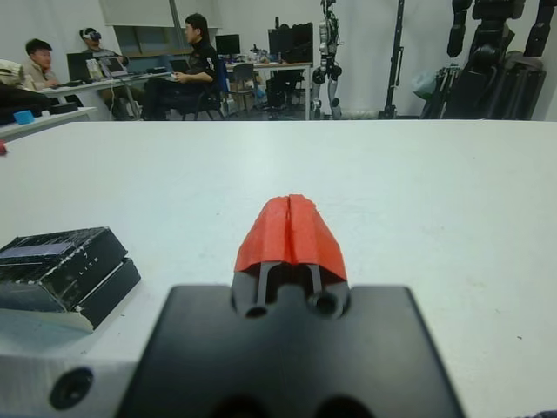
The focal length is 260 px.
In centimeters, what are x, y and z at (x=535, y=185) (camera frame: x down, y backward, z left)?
(-4.2, -27.3, -26.7)

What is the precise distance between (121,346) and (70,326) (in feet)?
0.14

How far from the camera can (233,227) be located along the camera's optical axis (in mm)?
248

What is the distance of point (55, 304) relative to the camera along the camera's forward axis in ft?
0.49

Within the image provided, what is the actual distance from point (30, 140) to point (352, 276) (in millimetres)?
833

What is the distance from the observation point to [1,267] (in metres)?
0.16

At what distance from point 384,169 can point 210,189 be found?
0.22m

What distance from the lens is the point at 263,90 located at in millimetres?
3145

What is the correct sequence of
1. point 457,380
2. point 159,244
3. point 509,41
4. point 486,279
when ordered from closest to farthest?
1. point 457,380
2. point 486,279
3. point 159,244
4. point 509,41

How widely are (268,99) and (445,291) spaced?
3.27m

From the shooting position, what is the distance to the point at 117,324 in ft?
0.54

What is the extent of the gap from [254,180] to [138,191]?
0.15m

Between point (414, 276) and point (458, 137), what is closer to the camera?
point (414, 276)

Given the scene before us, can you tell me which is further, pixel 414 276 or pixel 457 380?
pixel 414 276

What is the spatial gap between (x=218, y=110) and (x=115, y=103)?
3.065 feet

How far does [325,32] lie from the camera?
81.58 inches

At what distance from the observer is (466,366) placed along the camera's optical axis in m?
0.13

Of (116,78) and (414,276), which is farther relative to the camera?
(116,78)

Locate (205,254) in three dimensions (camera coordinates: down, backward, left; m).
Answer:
(0.025, -0.218, 0.068)

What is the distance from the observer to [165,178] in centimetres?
35.7

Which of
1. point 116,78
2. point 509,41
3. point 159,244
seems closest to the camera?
point 159,244

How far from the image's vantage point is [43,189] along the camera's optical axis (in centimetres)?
35.7

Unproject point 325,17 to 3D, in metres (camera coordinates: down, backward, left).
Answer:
(-1.642, -2.040, -0.301)
